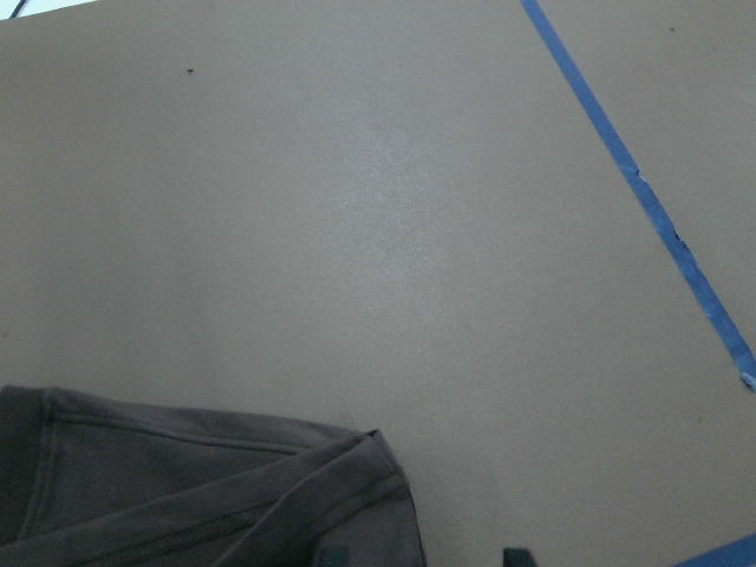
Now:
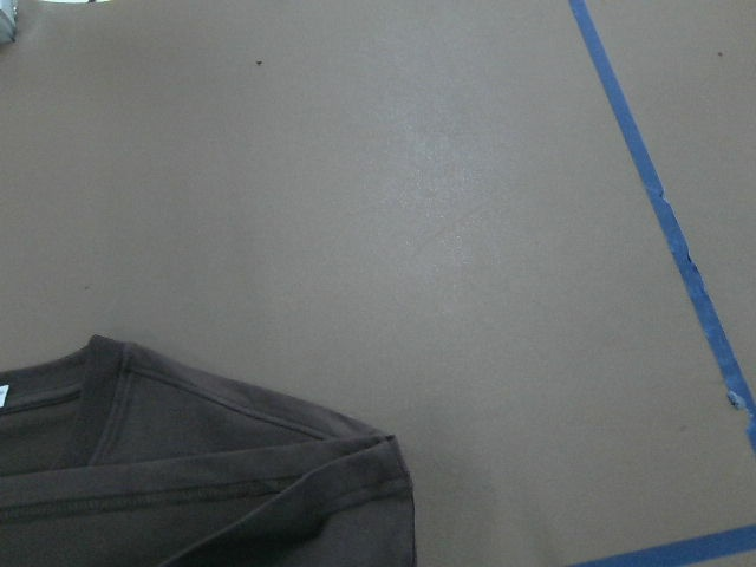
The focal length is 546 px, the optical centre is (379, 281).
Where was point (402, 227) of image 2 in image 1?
[367, 232]
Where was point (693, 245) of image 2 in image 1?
[678, 222]
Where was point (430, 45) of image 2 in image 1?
[375, 40]
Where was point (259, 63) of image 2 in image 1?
[190, 71]
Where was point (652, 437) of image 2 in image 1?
[669, 433]
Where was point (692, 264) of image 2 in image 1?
[681, 241]
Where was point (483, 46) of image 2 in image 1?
[432, 38]
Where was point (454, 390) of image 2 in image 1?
[446, 406]
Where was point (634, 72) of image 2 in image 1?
[590, 53]
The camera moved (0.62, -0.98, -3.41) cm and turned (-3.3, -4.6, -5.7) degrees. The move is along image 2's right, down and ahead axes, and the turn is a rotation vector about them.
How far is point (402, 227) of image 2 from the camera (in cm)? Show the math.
In image 1: (367, 232)
Lens distortion: small
Without the rotation = (367, 232) rotated by (3.3, 4.6, 5.7) degrees = (417, 201)
Disparity in y = 201 - 227 = -26 px
Pixels from centre = 201 - 281 = -80 px
Depth = (focal length * move down - pixels from centre * move ahead) / disparity = (546 * (-0.98) - (-80) * (-3.41)) / (-26) = (-535.08 - 272.8) / (-26) = -807.88 / (-26) = 31.1 cm
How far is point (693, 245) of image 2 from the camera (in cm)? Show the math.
In image 1: (678, 222)
Lens distortion: small
Without the rotation = (678, 222) rotated by (3.3, 4.6, 5.7) degrees = (746, 220)
Disparity in x = 746 - 693 = 53 px
Pixels from centre = 746 - 379 = 367 px
Depth = (focal length * move right - pixels from centre * move ahead) / disparity = (546 * 0.62 - 367 * (-3.41)) / 53 = (338.52 - (-1251.47)) / 53 = 1589.99 / 53 = 30.0 cm
